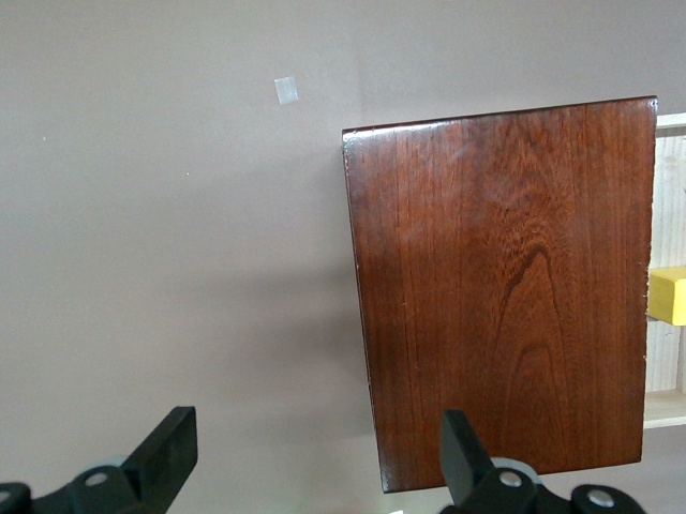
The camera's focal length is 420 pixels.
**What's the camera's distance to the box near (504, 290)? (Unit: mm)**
~363 mm

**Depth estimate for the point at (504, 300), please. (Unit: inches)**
~14 in

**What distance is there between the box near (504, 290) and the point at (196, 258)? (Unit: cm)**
~40 cm

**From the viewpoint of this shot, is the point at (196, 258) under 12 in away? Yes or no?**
no

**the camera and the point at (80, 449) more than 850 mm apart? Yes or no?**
no

